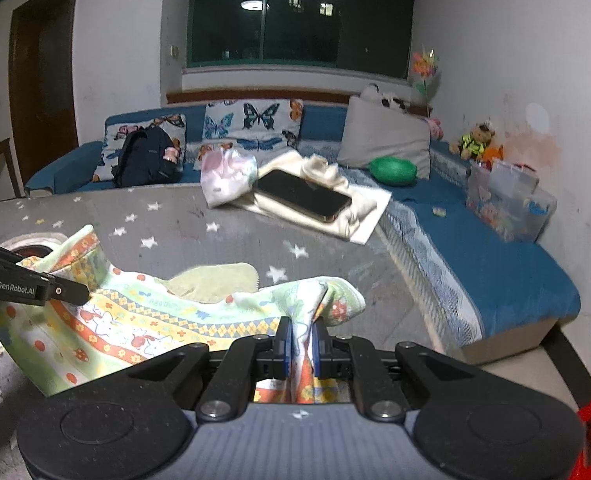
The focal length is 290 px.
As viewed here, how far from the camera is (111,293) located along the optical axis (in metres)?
0.230

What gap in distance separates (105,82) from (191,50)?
905mm

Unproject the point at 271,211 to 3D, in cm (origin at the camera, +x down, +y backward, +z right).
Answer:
(-4.6, -45.5, -3.8)

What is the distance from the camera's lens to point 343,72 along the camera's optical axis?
2217mm

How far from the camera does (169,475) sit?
0.032 m

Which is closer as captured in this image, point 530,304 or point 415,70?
point 530,304

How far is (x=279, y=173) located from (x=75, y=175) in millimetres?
1543

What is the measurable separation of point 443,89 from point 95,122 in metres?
2.687

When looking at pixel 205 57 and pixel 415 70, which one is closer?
pixel 415 70

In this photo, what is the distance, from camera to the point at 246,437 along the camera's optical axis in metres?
0.045

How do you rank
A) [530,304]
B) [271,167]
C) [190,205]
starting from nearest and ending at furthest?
[190,205] < [271,167] < [530,304]

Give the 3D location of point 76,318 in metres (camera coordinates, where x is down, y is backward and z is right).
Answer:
(0.067, -0.197, -0.196)

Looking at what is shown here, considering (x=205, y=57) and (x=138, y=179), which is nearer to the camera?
(x=138, y=179)

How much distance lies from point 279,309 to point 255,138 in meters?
1.661

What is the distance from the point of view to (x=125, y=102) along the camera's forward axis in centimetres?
169.3

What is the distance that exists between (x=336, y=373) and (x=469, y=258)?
40.60 inches

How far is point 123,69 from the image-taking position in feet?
5.111

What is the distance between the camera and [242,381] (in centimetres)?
6.5

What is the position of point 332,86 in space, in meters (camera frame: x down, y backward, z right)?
(-1.321, -2.237, 0.314)

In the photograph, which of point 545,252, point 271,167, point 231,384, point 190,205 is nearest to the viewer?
point 231,384

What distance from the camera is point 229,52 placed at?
7.147ft

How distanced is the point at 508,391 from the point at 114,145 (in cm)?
206.8

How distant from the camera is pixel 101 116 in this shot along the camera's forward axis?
5.583ft
